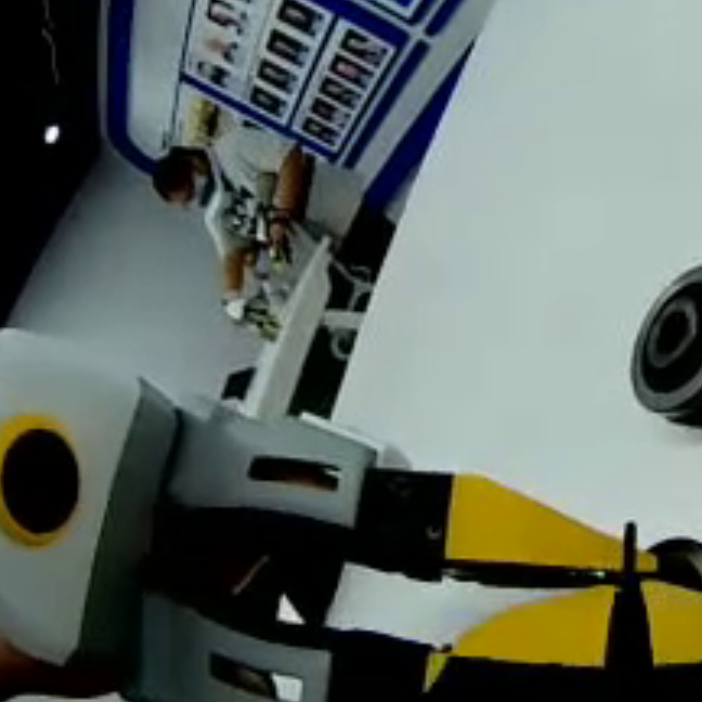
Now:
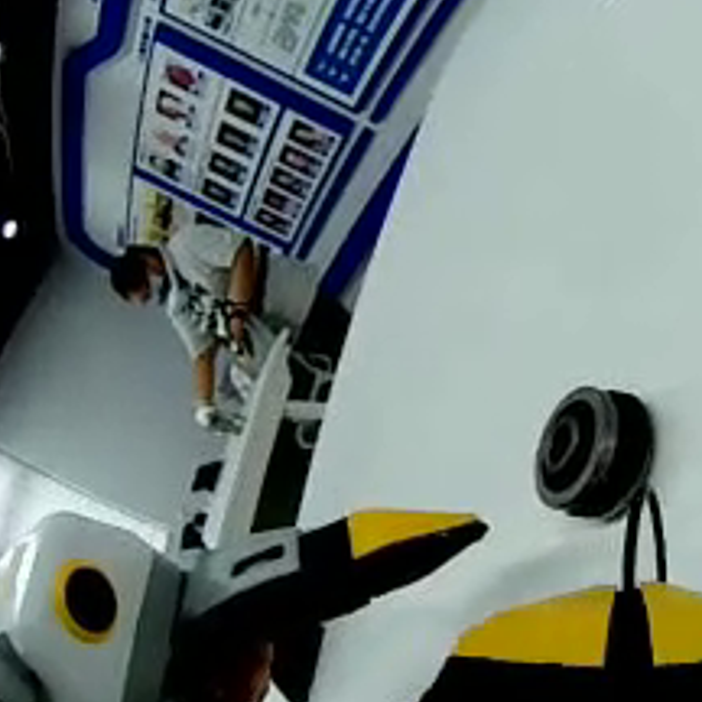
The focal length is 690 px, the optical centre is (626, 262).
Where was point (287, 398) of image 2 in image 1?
[325, 306]
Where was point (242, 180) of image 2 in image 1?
[291, 88]
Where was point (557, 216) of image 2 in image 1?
[650, 95]
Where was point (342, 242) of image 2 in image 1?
[390, 153]
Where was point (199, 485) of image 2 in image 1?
[229, 394]
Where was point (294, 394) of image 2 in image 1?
[332, 303]
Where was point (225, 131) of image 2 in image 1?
[276, 39]
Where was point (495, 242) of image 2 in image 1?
[571, 129]
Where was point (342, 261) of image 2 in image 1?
[389, 172]
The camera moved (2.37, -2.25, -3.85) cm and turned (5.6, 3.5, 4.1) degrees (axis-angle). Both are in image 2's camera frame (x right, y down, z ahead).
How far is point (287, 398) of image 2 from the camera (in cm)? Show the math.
In image 1: (325, 306)
Lens distortion: too large to triangulate
Depth by eye ≈ 194.7 cm
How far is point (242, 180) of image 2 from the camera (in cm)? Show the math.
In image 1: (291, 88)
Lens distortion: too large to triangulate
Depth by eye ≈ 307.2 cm
